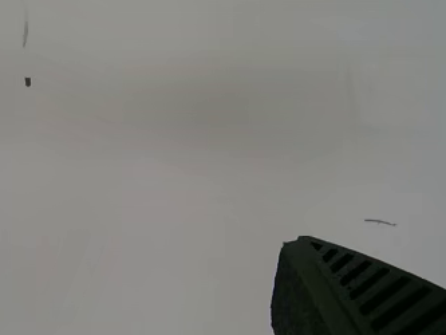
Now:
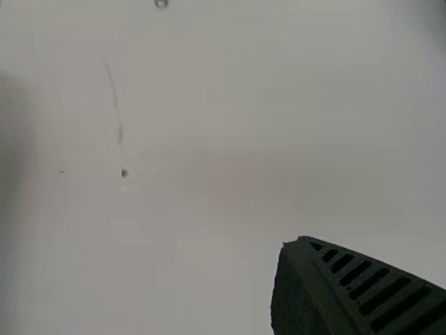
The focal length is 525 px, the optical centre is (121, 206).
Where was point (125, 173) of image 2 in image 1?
[29, 84]
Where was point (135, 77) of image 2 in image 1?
out of view
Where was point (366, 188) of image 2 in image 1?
[340, 105]
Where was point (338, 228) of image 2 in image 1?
[303, 157]
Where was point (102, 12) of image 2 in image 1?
out of view
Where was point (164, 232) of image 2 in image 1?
[80, 162]
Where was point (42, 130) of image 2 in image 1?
out of view
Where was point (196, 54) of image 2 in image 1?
out of view
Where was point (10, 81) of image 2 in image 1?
out of view
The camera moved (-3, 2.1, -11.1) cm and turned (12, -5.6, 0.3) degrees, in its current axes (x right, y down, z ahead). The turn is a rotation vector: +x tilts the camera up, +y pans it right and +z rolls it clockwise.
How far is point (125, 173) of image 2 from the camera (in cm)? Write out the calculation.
Match in image 1: (29, 84)
Lens distortion: small
With the camera's turn undone = (29, 84) rotated by (-12, 5.6, -0.3) degrees = (83, 197)
Disparity in x = 83 - 125 = -42 px
Pixels from centre = 83 - 121 = -38 px
Depth = (focal length * move right - pixels from centre * move ahead) / disparity = (525 * (-3) - (-38) * (-11.1)) / (-42) = (-1575 - 421.8) / (-42) = -1996.8 / (-42) = 47.5 cm
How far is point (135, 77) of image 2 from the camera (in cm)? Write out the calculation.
Match in image 1: out of view, so can't triangulate
Depth ≈ 51.3 cm
